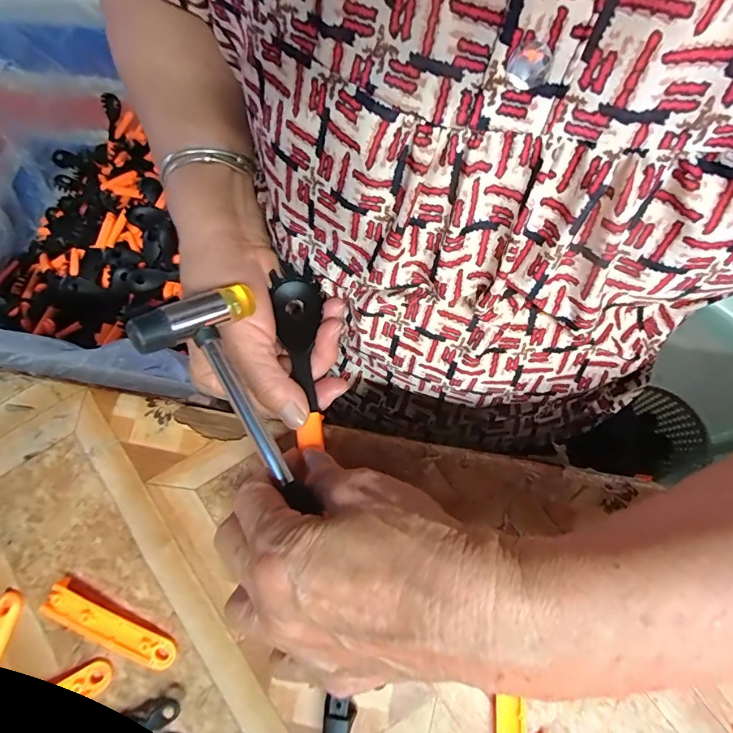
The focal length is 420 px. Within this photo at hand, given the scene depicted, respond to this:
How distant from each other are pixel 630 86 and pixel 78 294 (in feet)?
2.361

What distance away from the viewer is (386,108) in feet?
0.513

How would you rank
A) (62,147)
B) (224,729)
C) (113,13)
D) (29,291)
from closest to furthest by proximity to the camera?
(224,729) → (113,13) → (29,291) → (62,147)

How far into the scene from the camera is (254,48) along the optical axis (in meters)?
0.172

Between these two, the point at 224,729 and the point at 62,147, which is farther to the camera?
the point at 62,147

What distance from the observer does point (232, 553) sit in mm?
187

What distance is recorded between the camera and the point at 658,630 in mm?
130

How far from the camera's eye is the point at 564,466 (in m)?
0.244

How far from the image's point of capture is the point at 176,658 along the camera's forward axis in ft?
0.742

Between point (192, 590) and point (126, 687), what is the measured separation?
5.7 cm

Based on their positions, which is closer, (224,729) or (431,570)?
(431,570)

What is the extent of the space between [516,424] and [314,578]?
218 mm

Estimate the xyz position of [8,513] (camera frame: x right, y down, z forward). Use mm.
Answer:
(-209, 86, 248)

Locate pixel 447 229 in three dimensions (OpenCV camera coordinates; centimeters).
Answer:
(3.5, -5.9, 18.4)

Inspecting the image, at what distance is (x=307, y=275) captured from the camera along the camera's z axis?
0.919 ft

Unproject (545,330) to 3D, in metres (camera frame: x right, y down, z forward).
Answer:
(0.098, -0.020, 0.232)

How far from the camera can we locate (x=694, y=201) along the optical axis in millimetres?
151

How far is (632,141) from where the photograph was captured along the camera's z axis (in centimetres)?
14.5

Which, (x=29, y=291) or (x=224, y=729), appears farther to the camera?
(x=29, y=291)

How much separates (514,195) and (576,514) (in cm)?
17.1

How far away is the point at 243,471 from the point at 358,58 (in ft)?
0.686

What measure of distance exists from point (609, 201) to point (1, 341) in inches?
25.64

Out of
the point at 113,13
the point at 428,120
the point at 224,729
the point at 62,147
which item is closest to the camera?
the point at 428,120
